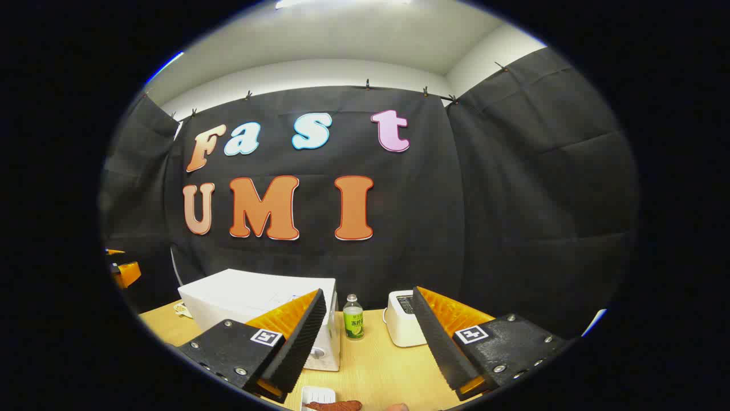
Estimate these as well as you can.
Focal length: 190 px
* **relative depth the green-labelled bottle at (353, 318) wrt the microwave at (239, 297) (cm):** 13.8
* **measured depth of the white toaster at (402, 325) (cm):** 40.4
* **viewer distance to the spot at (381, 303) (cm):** 77.7
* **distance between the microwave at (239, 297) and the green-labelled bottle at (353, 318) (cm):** 33.3
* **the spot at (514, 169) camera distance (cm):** 60.5
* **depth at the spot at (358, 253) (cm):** 78.6
